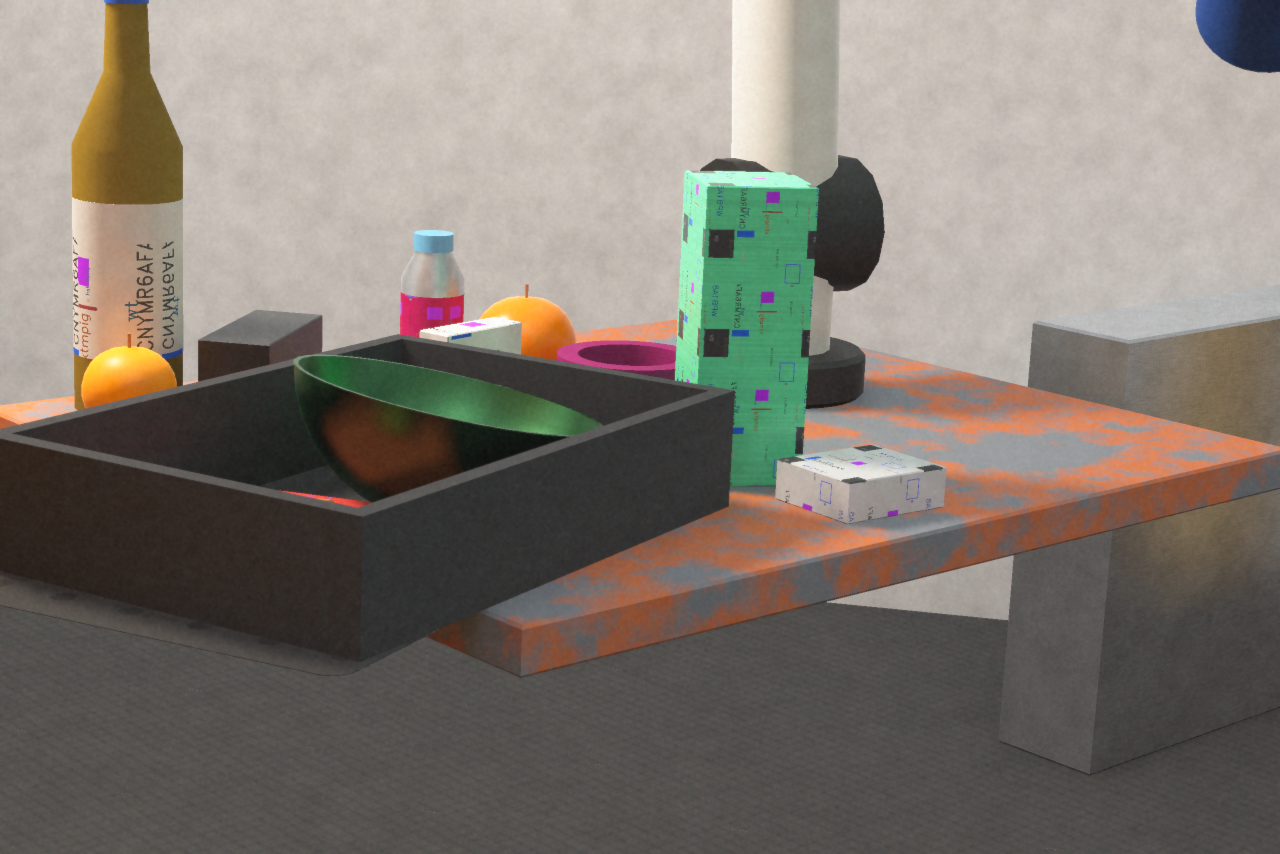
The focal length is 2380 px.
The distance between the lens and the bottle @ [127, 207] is 1.63 m.
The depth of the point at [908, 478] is 1.50 m.
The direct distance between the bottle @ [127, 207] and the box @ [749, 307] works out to 0.44 m.
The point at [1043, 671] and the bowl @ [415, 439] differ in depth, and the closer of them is the bowl @ [415, 439].
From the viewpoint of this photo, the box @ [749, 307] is 1.52 m away.
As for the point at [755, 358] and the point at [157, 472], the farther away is the point at [755, 358].
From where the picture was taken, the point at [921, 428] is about 1.74 m away.
